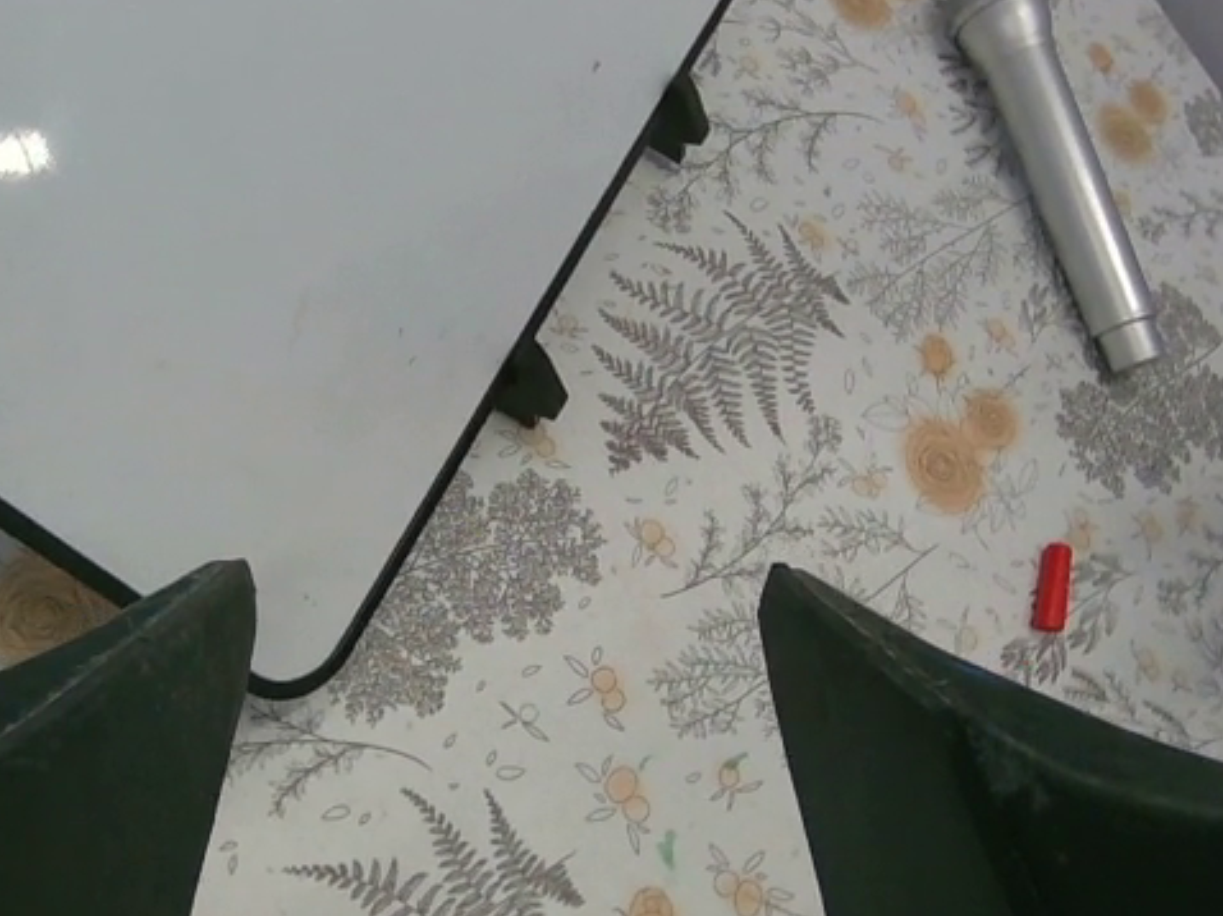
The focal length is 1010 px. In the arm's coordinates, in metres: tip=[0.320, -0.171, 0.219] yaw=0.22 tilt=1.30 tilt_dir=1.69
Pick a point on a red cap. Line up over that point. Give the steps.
Red cap: pixel (1052, 602)
Spot straight below the gripper: (306, 748)
Offset right in the picture ≈ 0.312 m
Offset up in the picture ≈ 0.075 m
Picture right, in the arm's axes = (cos(yaw), sin(yaw)) = (cos(0.22), sin(0.22)) = (0.976, 0.218)
Picture up, in the arm's axes = (-sin(yaw), cos(yaw)) = (-0.218, 0.976)
Move = offset right × picture right + offset up × picture up = 0.312 × (0.976, 0.218) + 0.075 × (-0.218, 0.976) = (0.288, 0.141) m
Goal = tip + move = (0.320, -0.171) + (0.288, 0.141) = (0.608, -0.030) m
Distance to move = √(0.288² + 0.141²) = 0.321 m
Lined up to begin with (within 0.02 m)? 0.321 ≥ 0.02, so no
